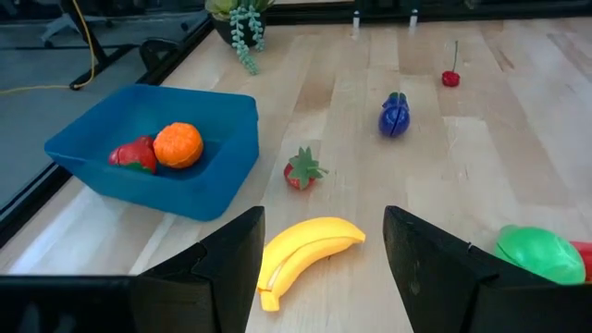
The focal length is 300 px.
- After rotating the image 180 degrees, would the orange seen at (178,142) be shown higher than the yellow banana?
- No.
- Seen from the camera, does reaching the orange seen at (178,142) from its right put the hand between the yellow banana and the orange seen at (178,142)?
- Yes.
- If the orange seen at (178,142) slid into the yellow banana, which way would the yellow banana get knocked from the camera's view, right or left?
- Right.
